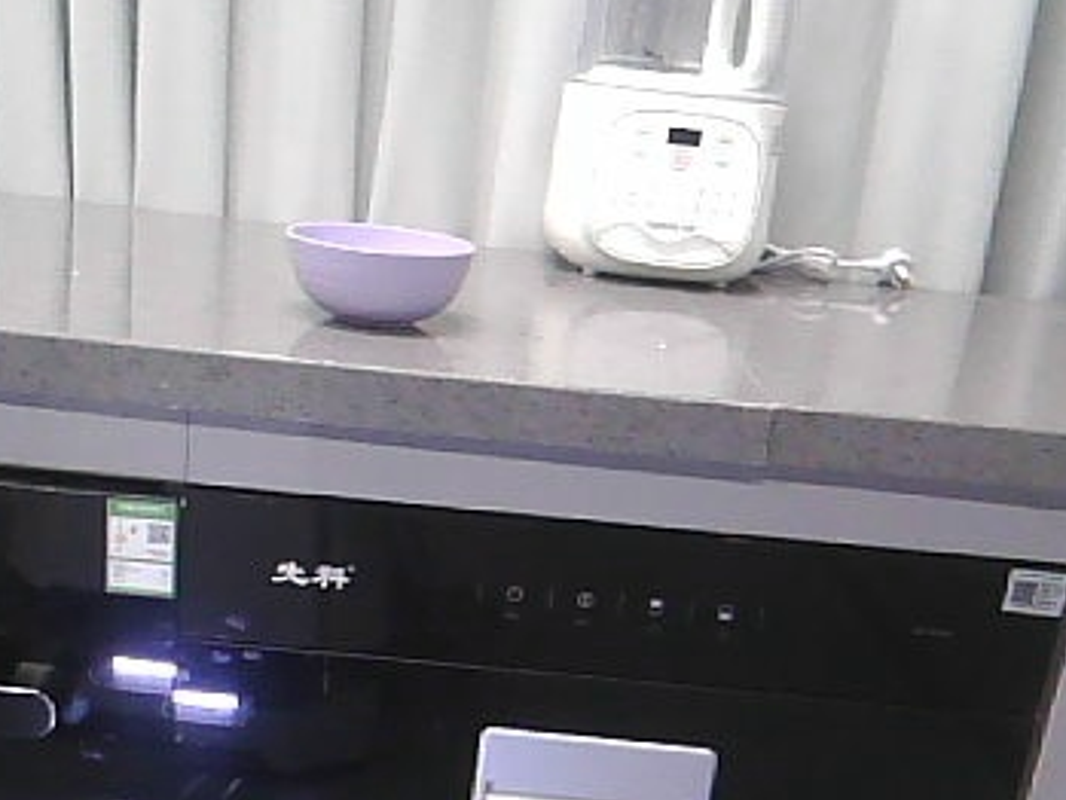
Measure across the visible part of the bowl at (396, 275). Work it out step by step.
Real size ≈ 11.5 cm
Edges: (295, 269), (462, 280)
Size in the image = √((462 - 295)² + (280 - 269)²) = 167 px
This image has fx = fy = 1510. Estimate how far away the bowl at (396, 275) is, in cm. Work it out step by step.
Distance = focal length · real size / size in the image = 1510 · 11.5 / 167 = 104.0 cm
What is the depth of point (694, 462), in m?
0.972
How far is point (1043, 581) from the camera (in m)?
1.002
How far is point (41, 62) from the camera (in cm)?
149.0
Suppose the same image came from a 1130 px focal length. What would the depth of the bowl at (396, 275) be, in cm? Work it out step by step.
Distance = focal length · real size / size in the image = 1130 · 11.5 / 167 = 77.8 cm
